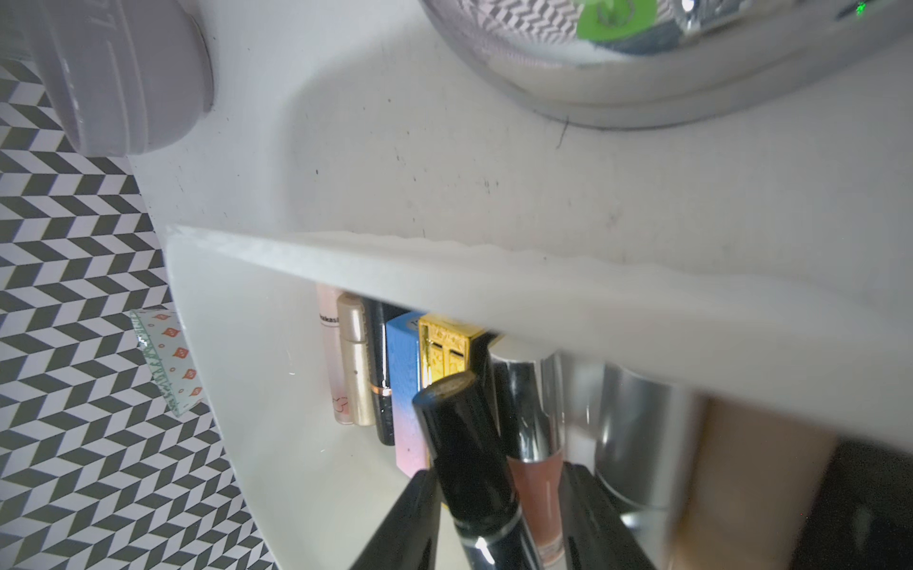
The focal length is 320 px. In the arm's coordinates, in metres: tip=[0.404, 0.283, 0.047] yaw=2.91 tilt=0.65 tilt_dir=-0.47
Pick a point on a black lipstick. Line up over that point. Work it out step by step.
Black lipstick: at (470, 444)
Going straight down, the gripper lands at: (496, 481)
Offset right in the picture ~ -0.005 m
Offset up in the picture ~ 0.014 m
Picture right, in the arm's axes = (cos(yaw), sin(yaw)) = (cos(2.91), sin(2.91)) = (-0.973, 0.230)
Picture up, in the arm's axes = (-sin(yaw), cos(yaw)) = (-0.230, -0.973)
Move = offset right * picture right + offset up * picture up = -0.005 * (-0.973, 0.230) + 0.014 * (-0.230, -0.973) = (0.002, -0.015) m
New position = tip + move = (0.404, 0.283) + (0.002, -0.015) = (0.406, 0.268) m
Length of the move = sqrt(0.002**2 + (-0.015)**2) = 0.015 m
Already lined up (within 0.02 m)? 0.015 < 0.02, so yes
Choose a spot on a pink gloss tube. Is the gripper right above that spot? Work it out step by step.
Pink gloss tube: at (535, 494)
Going straight down, the gripper lands at: (496, 481)
Offset right in the picture ~ 0.008 m
Offset up in the picture ~ -0.005 m
Picture right, in the arm's axes = (cos(yaw), sin(yaw)) = (cos(2.91), sin(2.91)) = (-0.973, 0.230)
Picture up, in the arm's axes = (-sin(yaw), cos(yaw)) = (-0.230, -0.973)
Move = offset right * picture right + offset up * picture up = 0.008 * (-0.973, 0.230) + (-0.005) * (-0.230, -0.973) = (-0.007, 0.007) m
New position = tip + move = (0.404, 0.283) + (-0.007, 0.007) = (0.397, 0.290) m
Length of the move = sqrt((-0.007)**2 + 0.007**2) = 0.010 m
Lined up (within 0.02 m)? 0.010 < 0.02, so yes
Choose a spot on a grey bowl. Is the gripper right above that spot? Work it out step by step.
Grey bowl: at (123, 73)
Going straight down, the gripper lands at: (496, 481)
Offset right in the picture ~ -0.220 m
Offset up in the picture ~ 0.127 m
Picture right, in the arm's axes = (cos(yaw), sin(yaw)) = (cos(2.91), sin(2.91)) = (-0.973, 0.230)
Picture up, in the arm's axes = (-sin(yaw), cos(yaw)) = (-0.230, -0.973)
Move = offset right * picture right + offset up * picture up = -0.220 * (-0.973, 0.230) + 0.127 * (-0.230, -0.973) = (0.185, -0.174) m
New position = tip + move = (0.404, 0.283) + (0.185, -0.174) = (0.589, 0.109) m
Length of the move = sqrt(0.185**2 + (-0.174)**2) = 0.254 m
Lined up (within 0.02 m)? 0.254 >= 0.02, so no
